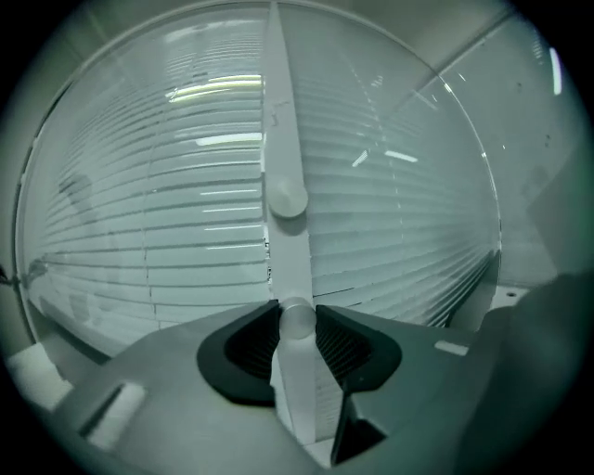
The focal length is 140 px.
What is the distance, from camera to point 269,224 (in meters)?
0.110

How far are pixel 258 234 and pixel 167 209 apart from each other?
0.100 m

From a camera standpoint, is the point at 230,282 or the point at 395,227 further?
the point at 395,227

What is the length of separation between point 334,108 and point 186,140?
200 mm

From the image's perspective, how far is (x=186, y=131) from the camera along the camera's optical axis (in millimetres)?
111

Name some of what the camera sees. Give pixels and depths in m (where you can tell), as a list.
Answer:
- blinds (167, 213): 0.111 m
- pale vertical window post (277, 111)
- white cylindrical blind wand (297, 320): 0.106 m
- small round white knob (289, 199): 0.101 m

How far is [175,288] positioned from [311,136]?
22.7cm

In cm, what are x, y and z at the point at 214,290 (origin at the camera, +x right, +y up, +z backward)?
(-8.0, -5.4, -12.0)

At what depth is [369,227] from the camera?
0.530ft

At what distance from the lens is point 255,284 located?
13.0 centimetres

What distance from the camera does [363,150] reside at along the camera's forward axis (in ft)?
0.541

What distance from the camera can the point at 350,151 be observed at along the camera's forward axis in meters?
0.160

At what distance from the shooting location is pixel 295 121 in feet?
0.382

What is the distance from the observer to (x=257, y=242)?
5.22 inches

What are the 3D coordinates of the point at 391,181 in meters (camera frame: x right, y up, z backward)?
(0.136, 0.079, -0.173)

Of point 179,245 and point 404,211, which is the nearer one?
point 179,245
